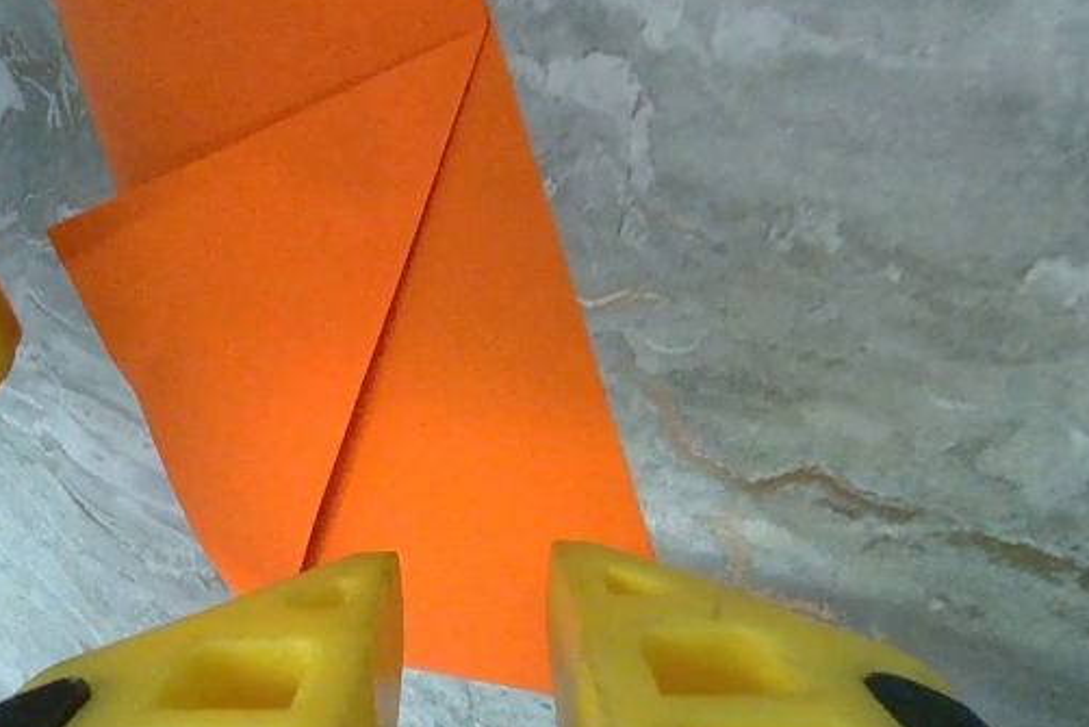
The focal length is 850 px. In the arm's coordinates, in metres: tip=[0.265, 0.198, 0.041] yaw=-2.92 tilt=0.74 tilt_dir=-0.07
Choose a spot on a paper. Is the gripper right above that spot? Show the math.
Paper: pixel (322, 278)
Going straight down, the gripper lands at: (609, 492)
Gap right in the picture ≈ -0.055 m
Gap up in the picture ≈ 0.022 m
Picture right, in the arm's axes = (cos(yaw), sin(yaw)) = (cos(-2.92), sin(-2.92)) = (-0.976, -0.220)
Picture up, in the arm's axes = (-sin(yaw), cos(yaw)) = (0.220, -0.976)
Move = gap right · picture right + gap up · picture up = -0.055 · (-0.976, -0.220) + 0.022 · (0.220, -0.976) = (0.059, -0.009) m
New position = tip + move = (0.265, 0.198) + (0.059, -0.009) = (0.324, 0.189) m
Distance to move = √(0.059² + (-0.009)²) = 0.060 m
Lined up (within 0.02 m)? 0.060 ≥ 0.02, so no
